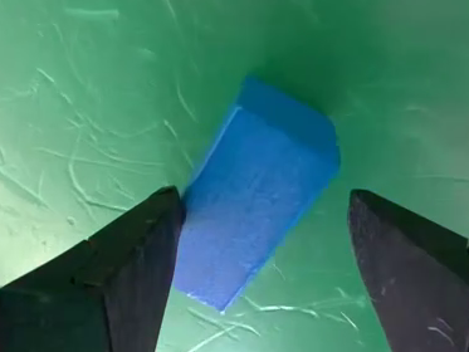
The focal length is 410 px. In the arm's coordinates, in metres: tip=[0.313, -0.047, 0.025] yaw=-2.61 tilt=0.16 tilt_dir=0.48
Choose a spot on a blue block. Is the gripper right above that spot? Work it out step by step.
Blue block: at (255, 187)
Going straight down, the gripper lands at: (266, 204)
Error right in the image ≈ -0.002 m
Error up in the image ≈ 0.010 m
Image right, in the arm's axes = (cos(yaw), sin(yaw)) = (cos(-2.61), sin(-2.61)) = (-0.862, -0.507)
Image up, in the arm's axes = (-sin(yaw), cos(yaw)) = (0.507, -0.862)
Move = error right * image right + error up * image up = -0.002 * (-0.862, -0.507) + 0.010 * (0.507, -0.862) = (0.007, -0.008) m
Goal = tip + move = (0.313, -0.047) + (0.007, -0.008) = (0.320, -0.055) m
Length of the move = sqrt(0.007^2 + (-0.008)^2) = 0.011 m
Lined up (within 0.02 m)? 0.011 < 0.02, so yes
